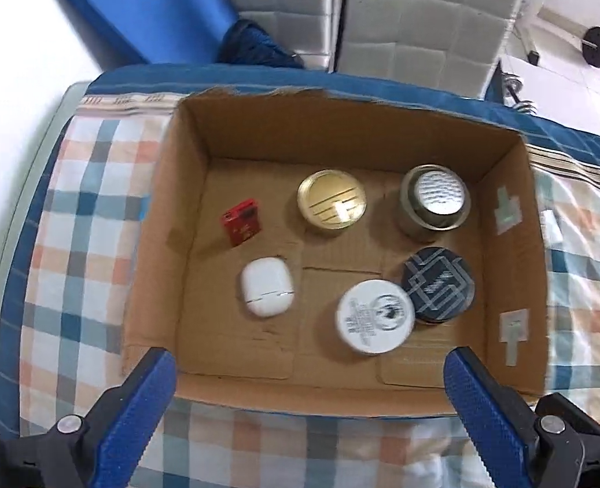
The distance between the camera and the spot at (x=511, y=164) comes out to 0.308 meters.
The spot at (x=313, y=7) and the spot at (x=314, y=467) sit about 0.872 meters from each other.
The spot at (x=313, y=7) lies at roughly 0.705 meters from the camera.
